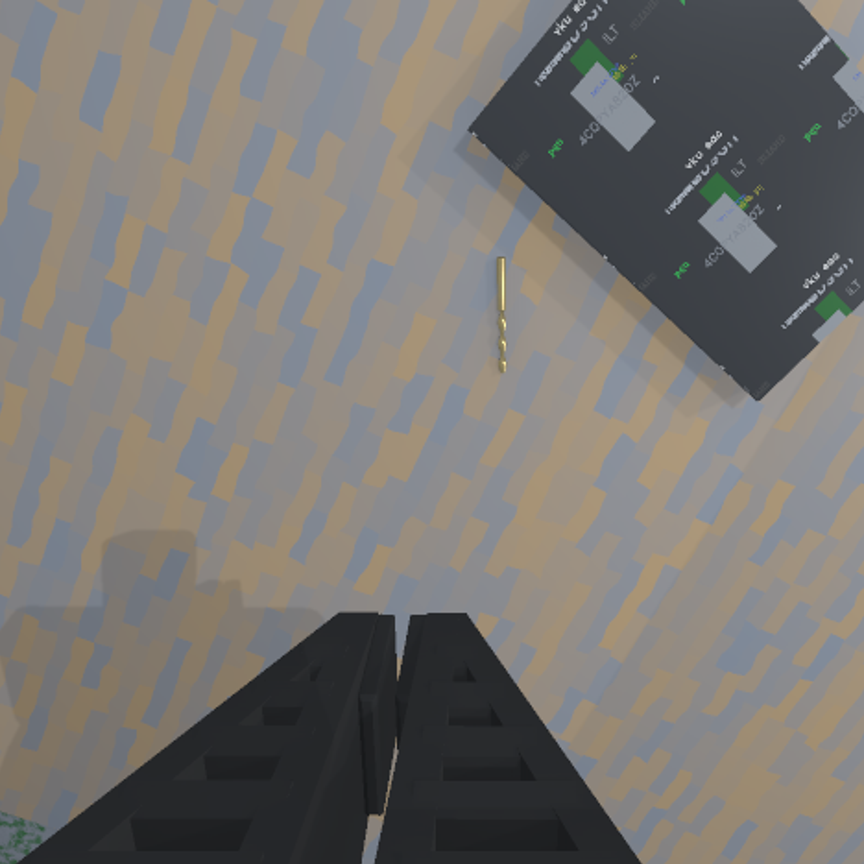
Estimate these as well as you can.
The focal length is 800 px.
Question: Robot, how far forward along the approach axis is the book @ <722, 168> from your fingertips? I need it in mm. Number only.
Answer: 281

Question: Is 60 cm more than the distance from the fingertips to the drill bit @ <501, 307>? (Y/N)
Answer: Y.

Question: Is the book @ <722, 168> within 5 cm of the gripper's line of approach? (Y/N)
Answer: N.

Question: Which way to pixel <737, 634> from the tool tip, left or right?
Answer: right

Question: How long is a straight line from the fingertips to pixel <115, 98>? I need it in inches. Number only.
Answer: 13.5

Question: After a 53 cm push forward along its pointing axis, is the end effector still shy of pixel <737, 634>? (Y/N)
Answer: N.

